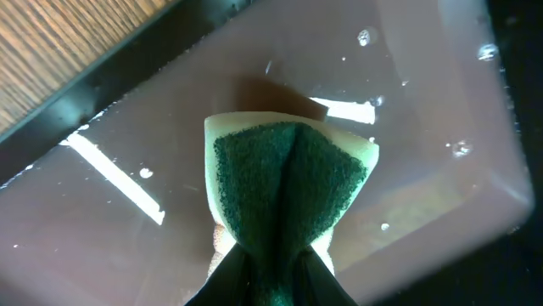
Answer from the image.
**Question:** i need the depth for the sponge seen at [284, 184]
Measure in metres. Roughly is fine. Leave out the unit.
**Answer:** 0.08

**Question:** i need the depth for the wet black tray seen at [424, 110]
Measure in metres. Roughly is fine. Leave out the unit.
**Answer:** 0.12

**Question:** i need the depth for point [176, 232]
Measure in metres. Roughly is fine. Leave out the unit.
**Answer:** 0.13

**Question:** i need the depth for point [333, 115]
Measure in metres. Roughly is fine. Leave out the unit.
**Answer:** 0.12

